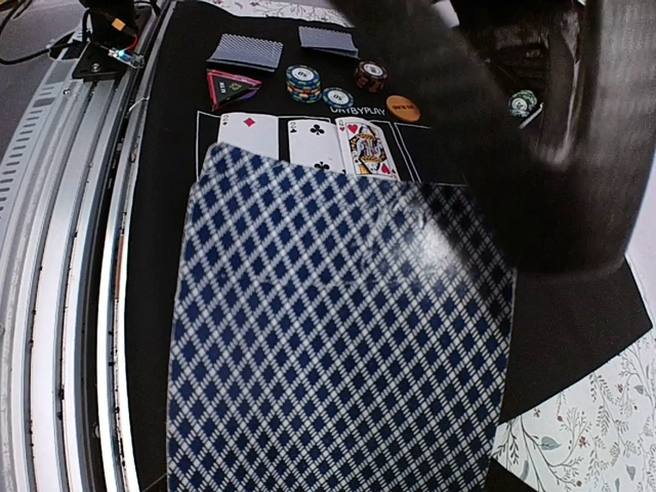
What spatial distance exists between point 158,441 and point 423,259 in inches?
8.28

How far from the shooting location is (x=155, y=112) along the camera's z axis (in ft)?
0.963

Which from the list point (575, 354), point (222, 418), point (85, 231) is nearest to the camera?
point (222, 418)

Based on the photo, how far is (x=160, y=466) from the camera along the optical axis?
169 mm

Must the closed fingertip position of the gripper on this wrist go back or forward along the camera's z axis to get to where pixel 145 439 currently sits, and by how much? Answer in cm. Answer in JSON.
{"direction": "forward", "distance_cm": 8.2}

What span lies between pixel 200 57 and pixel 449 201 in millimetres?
414

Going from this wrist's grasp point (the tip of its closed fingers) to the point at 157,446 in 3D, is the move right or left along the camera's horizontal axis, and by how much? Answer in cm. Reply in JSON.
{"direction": "left", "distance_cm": 11.0}

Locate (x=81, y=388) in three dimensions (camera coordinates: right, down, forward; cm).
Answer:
(-18.4, 10.7, 19.8)

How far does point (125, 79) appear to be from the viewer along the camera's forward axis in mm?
334

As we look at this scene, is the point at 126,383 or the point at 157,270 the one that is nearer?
the point at 126,383

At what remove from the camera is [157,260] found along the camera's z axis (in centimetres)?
23.5

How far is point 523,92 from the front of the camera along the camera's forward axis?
506mm

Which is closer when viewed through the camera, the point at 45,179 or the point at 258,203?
the point at 258,203

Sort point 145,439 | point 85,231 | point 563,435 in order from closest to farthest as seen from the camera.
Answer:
point 145,439, point 85,231, point 563,435

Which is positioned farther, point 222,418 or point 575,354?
point 575,354

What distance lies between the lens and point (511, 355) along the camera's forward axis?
295 millimetres

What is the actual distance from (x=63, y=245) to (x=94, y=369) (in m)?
0.105

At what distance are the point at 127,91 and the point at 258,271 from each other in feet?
1.299

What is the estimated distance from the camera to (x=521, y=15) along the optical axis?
92mm

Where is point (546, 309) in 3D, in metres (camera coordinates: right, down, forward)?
(0.242, 0.073, 0.334)

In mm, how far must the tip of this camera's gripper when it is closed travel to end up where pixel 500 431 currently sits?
250

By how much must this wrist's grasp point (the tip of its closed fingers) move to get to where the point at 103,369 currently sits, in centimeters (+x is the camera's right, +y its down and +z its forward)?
(-17.5, 4.4, 12.3)

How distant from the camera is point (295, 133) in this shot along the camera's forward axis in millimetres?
349

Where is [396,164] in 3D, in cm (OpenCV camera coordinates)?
(7.2, -8.6, 36.9)

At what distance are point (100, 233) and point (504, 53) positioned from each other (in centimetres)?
31.8

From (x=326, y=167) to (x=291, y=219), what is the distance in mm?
286

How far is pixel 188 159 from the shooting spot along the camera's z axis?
0.291m
